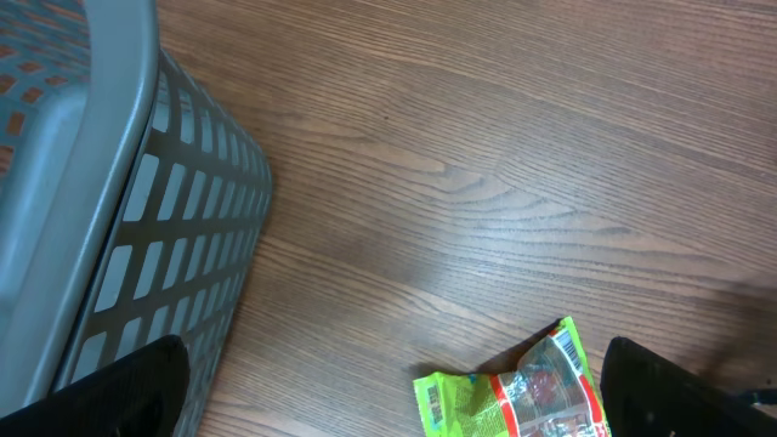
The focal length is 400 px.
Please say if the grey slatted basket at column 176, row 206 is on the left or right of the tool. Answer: left
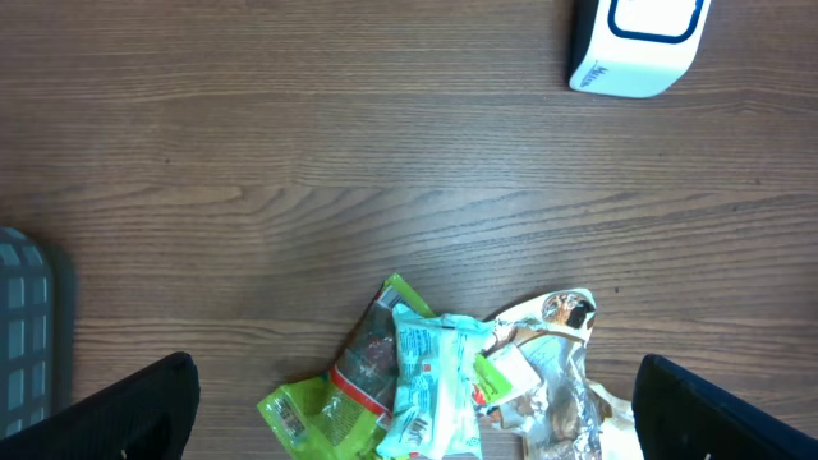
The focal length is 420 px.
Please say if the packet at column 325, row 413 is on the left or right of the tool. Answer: left
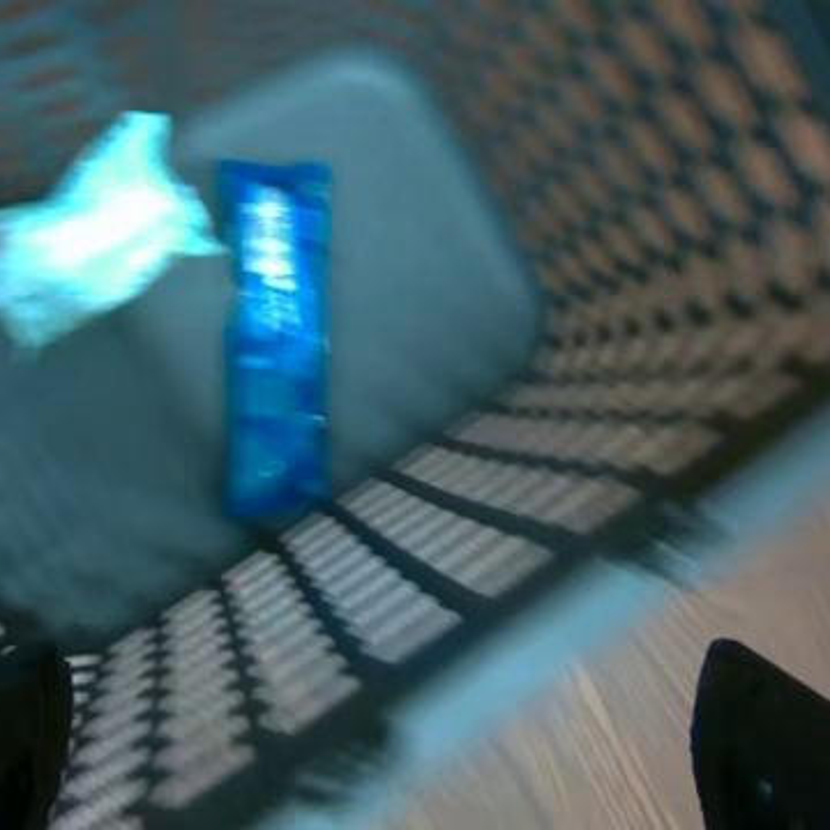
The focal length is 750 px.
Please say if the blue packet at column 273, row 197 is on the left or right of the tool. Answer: left
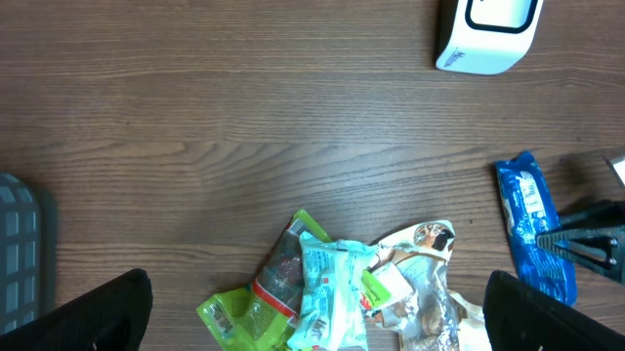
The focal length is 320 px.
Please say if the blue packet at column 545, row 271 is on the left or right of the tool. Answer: right
